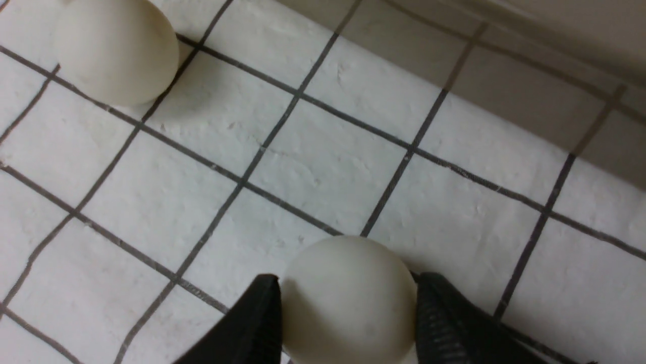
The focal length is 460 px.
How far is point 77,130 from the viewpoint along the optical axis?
0.595 ft

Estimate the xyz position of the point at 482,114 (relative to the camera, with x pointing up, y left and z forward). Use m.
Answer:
(0.027, -0.053, 0.164)

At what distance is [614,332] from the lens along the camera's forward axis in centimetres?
13.7

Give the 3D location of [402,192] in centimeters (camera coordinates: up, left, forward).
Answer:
(-0.1, -2.4, 15.8)

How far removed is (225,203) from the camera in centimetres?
16.4

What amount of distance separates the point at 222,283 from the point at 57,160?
8.5cm

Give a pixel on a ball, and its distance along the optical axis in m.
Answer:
(348, 303), 0.112 m

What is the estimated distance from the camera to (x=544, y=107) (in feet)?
0.523

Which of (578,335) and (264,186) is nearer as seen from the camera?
(578,335)

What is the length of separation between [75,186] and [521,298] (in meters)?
0.162

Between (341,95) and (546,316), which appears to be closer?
(546,316)

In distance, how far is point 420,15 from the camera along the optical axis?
0.584 ft

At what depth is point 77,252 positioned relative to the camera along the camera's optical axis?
6.48 inches

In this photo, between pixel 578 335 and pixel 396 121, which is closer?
pixel 578 335

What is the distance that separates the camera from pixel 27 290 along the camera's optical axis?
0.532 feet

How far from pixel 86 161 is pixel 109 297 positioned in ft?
0.178

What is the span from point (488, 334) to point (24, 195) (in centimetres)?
17.3

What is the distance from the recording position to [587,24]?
0.562ft
